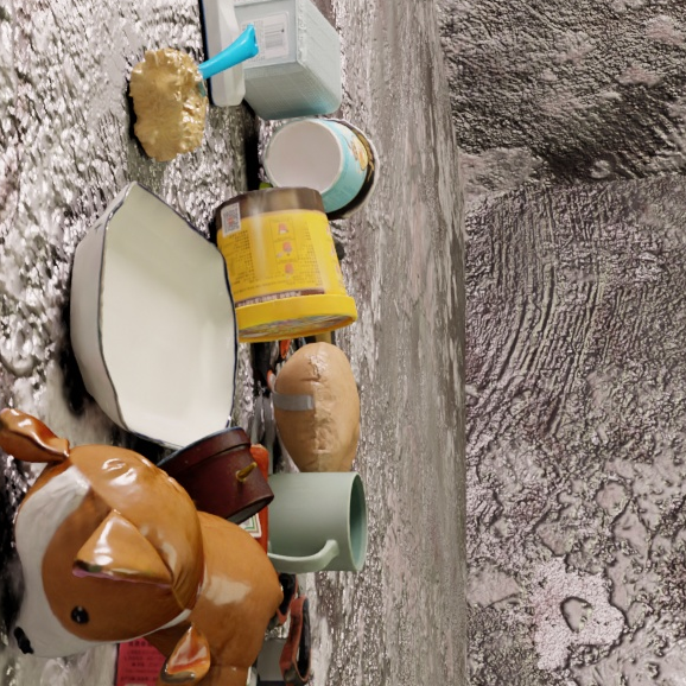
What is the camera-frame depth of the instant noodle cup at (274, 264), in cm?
92.5
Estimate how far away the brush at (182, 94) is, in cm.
86.0
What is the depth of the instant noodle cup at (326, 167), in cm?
108.6
